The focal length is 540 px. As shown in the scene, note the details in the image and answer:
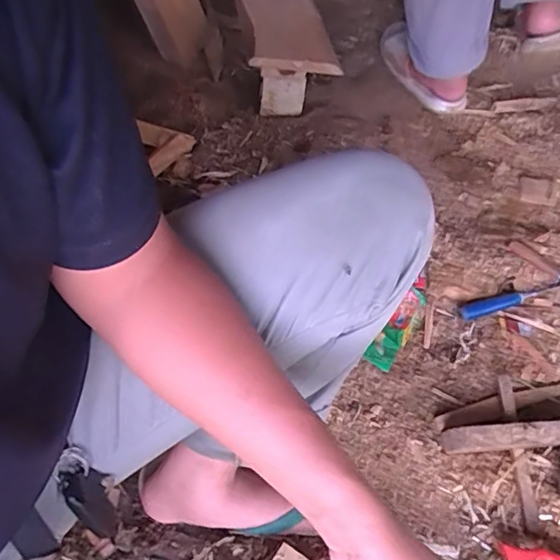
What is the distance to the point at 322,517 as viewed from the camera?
37.5 centimetres

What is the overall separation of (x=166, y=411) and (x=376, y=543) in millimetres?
209

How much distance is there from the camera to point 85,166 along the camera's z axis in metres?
0.292

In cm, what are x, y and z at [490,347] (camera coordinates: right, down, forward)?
(31.7, 10.2, 81.4)

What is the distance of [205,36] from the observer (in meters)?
1.201

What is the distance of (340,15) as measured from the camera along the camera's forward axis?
55.26 inches

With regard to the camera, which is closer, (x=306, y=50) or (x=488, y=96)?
(x=306, y=50)

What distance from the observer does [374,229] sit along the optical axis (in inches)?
16.63

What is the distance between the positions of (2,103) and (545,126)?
1.150 m

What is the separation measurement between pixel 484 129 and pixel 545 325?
474mm

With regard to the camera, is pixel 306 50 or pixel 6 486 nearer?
pixel 6 486

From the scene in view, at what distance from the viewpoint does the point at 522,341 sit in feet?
2.683

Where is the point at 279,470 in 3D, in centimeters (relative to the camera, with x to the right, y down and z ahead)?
(0.0, 13.5, 38.3)

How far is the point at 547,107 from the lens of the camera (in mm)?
1158

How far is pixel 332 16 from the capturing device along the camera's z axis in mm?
1405

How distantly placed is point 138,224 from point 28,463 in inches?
6.17

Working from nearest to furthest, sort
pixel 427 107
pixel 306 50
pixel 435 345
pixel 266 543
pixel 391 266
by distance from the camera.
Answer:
pixel 391 266
pixel 266 543
pixel 435 345
pixel 306 50
pixel 427 107

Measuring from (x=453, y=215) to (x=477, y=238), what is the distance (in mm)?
70

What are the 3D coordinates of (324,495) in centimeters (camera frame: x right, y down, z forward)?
(3.0, 14.8, 37.1)

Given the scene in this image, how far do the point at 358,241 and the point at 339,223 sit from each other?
21 millimetres

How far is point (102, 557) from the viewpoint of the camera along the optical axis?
648 millimetres

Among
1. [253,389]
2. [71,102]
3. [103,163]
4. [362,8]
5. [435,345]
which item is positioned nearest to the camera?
[71,102]

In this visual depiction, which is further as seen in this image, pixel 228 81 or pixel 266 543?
pixel 228 81
